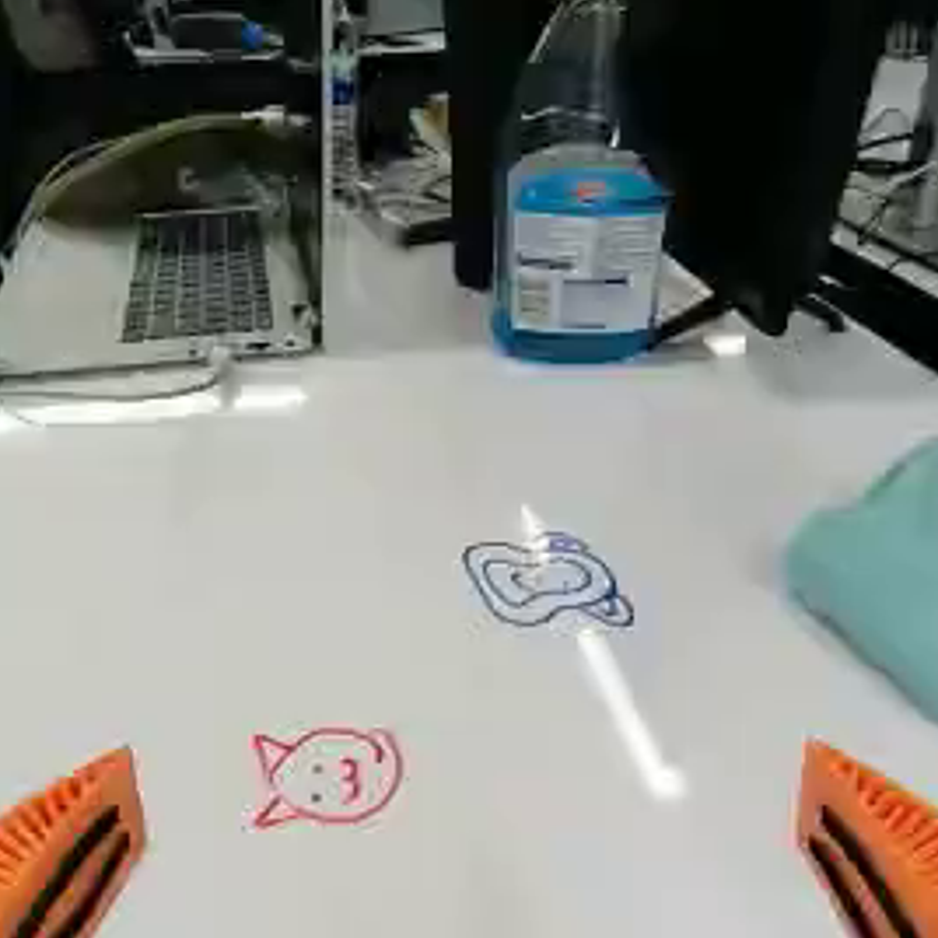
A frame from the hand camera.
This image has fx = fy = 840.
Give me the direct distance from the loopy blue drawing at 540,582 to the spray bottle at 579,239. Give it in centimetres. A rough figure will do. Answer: Going straight from the loopy blue drawing at 540,582 to the spray bottle at 579,239 covers 25 cm.
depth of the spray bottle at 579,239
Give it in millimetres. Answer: The estimated depth of the spray bottle at 579,239 from the camera is 509 mm.
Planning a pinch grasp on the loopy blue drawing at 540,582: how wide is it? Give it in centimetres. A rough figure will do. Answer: The real width of the loopy blue drawing at 540,582 is roughly 7 cm.
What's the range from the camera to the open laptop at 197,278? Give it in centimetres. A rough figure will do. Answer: The z-distance from the camera to the open laptop at 197,278 is 63 cm.
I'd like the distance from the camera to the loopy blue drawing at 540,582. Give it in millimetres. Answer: The camera sees the loopy blue drawing at 540,582 at a depth of 382 mm.
